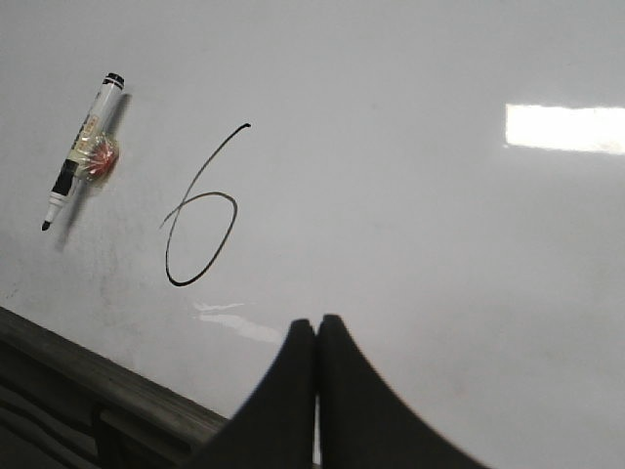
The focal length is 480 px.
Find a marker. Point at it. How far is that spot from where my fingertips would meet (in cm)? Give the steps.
Where the fingertips would meet: pixel (319, 354), depth ≈ 11.7 cm
Marker: pixel (107, 98), depth ≈ 39.7 cm
Ahead = object depth - fingertip depth = 39.7 - 11.7 = 28.0 cm
Right of the fingertips ≈ -17.3 cm
Down from the fingertips ≈ -13.6 cm
Distance = sqrt(ahead^2 + right^2 + down^2) = sqrt(28.0^2 + (-17.3)^2 + (-13.6)^2) = 35.6 cm
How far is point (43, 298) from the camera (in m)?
0.389
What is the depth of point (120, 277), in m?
0.358
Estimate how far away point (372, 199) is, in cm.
28.0
